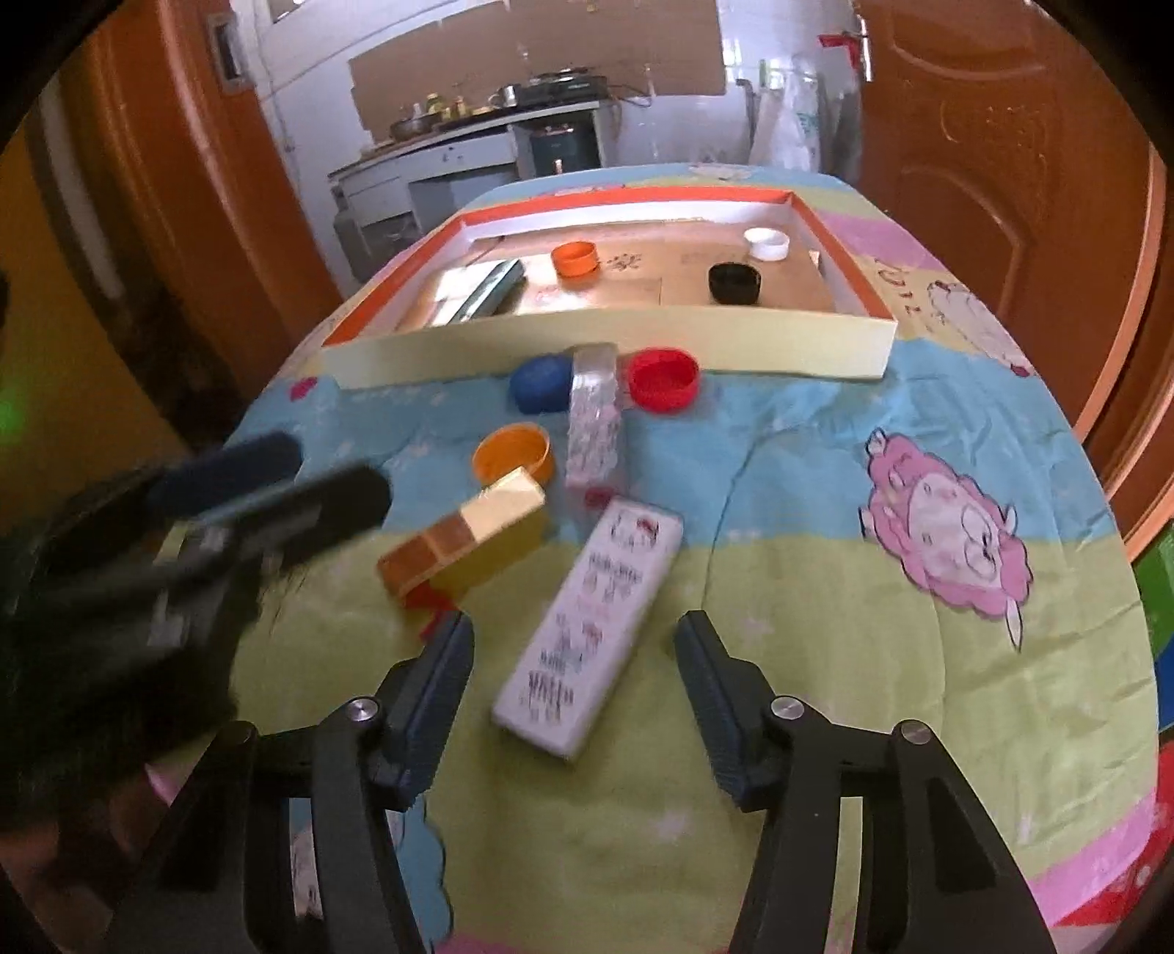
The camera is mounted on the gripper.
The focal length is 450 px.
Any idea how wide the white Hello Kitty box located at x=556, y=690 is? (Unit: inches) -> 1.0 in
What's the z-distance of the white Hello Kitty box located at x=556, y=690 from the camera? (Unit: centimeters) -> 11.0 cm
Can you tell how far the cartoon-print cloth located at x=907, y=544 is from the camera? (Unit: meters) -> 0.125 m
